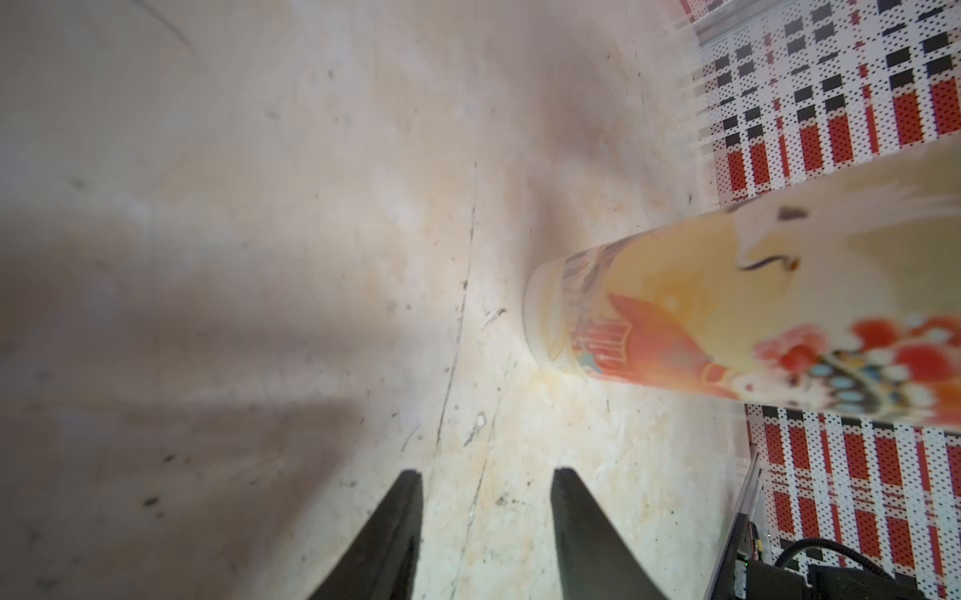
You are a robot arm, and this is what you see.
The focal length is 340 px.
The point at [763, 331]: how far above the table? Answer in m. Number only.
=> 0.097
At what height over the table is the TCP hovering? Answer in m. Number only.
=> 0.037
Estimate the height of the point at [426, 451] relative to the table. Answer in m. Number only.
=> 0.000
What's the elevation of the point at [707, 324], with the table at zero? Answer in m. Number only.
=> 0.083
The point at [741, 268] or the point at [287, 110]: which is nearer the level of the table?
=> point at [287, 110]
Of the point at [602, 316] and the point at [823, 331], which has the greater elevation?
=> point at [823, 331]
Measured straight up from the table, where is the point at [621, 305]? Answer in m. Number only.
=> 0.055
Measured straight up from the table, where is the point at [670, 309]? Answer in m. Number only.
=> 0.073
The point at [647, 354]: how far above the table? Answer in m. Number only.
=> 0.062
